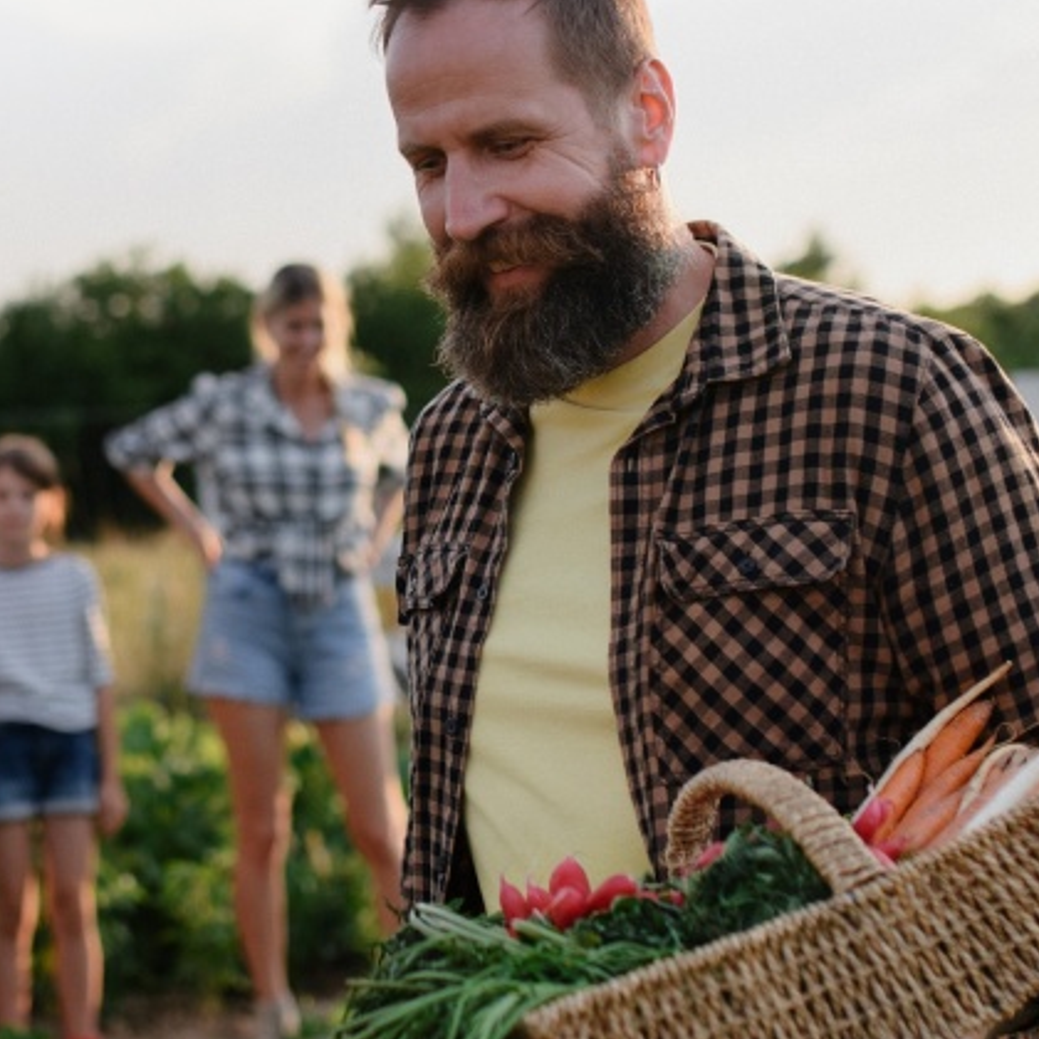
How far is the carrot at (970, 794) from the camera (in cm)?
161.1
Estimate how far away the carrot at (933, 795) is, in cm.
162.5
